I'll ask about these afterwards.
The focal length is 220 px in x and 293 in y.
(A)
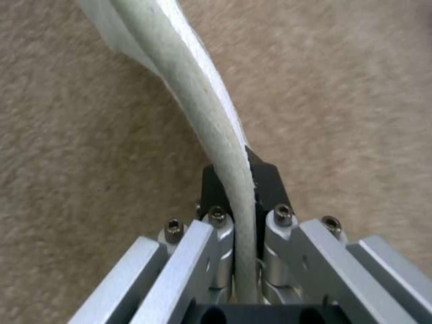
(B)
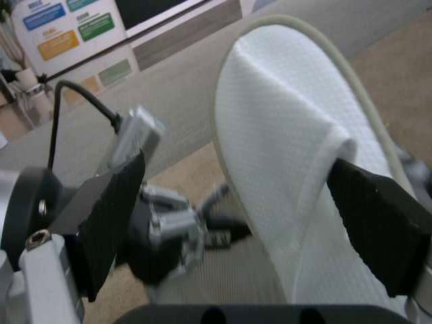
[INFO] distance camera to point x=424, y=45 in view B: 92.7 centimeters
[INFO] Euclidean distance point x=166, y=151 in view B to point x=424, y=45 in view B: 122.2 centimeters
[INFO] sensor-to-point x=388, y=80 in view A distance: 17.9 centimeters
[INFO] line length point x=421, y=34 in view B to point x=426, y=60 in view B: 23.9 centimeters
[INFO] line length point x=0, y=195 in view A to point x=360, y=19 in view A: 27.8 centimeters
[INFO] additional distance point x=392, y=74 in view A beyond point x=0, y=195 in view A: 6.6 centimeters
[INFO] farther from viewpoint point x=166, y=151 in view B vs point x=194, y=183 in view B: point x=166, y=151 in view B
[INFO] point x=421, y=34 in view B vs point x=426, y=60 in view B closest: point x=426, y=60 in view B
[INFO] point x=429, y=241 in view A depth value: 14.1 centimeters
